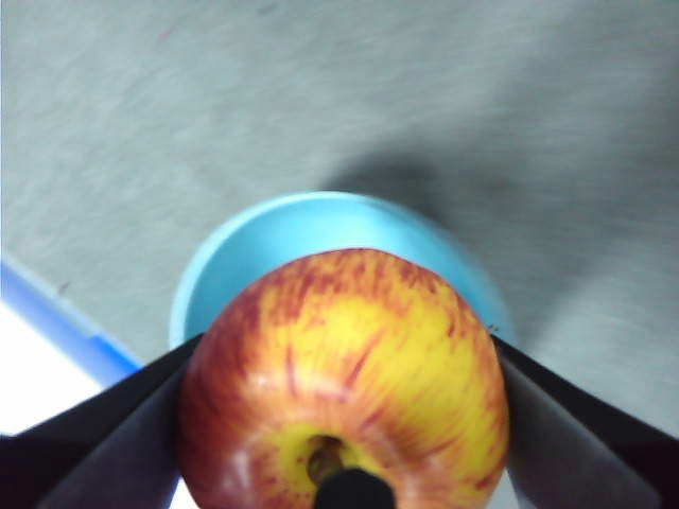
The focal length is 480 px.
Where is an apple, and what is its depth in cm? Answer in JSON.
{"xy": [347, 361], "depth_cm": 8.2}
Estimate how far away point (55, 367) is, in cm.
26.3
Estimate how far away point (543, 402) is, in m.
0.095
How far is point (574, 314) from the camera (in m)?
0.207
